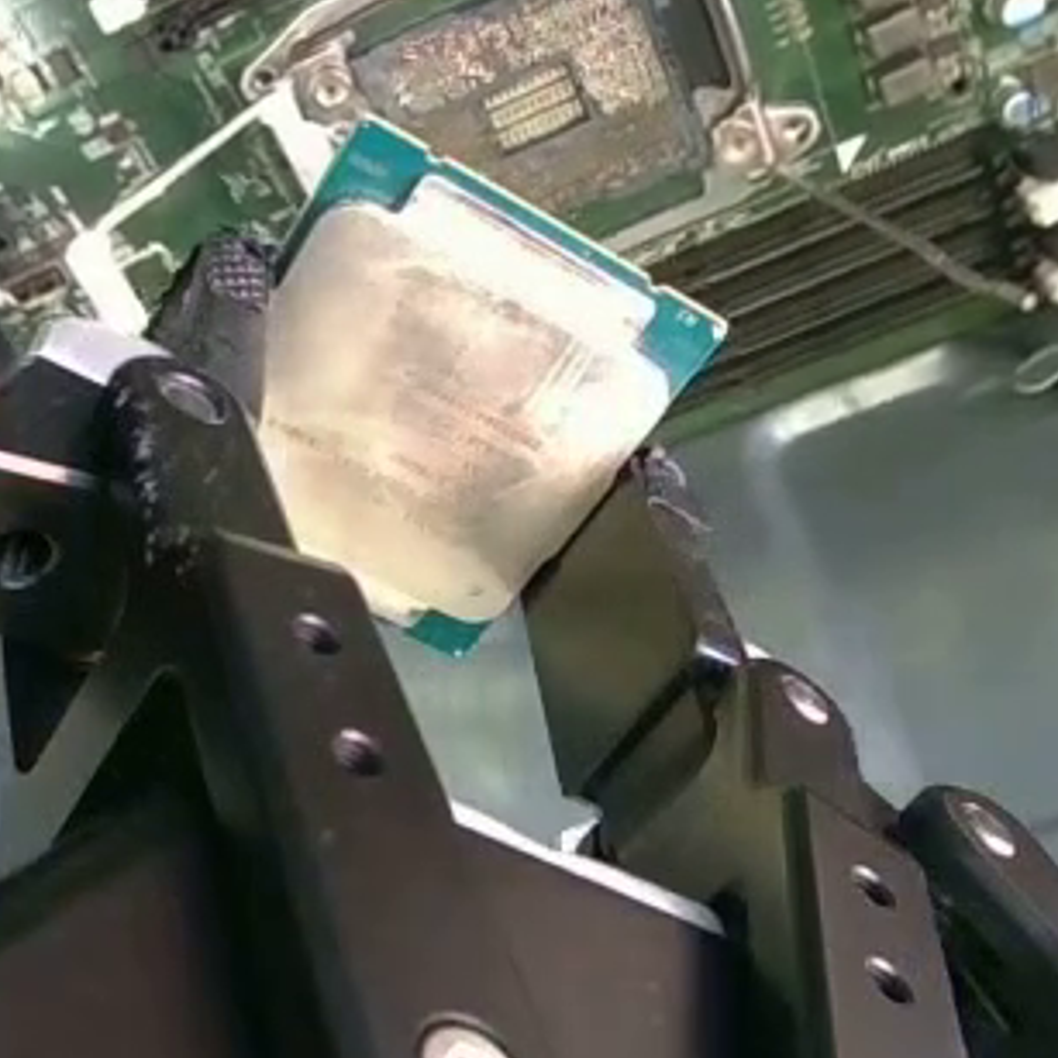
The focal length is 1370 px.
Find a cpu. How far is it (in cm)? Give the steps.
Location: (463, 387)
Endpoints: (280, 251), (599, 504)
Size in pixels = √((599 - 280)² + (504 - 251)²) = 407 px
Physical size ≈ 4.4 cm
Distance = focal length × physical size / size in pixels = 1370 × 4.4 / 407 = 14.8 cm
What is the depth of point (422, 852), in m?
0.074
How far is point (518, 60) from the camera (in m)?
0.269
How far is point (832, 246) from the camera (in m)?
0.293
